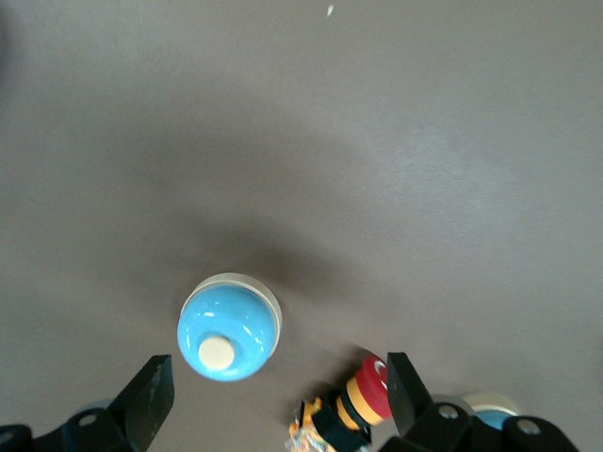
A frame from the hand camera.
the red-and-yellow push button camera depth	21.5 centimeters
the bell camera distance	20.2 centimeters
object width the bell	6.0 centimeters
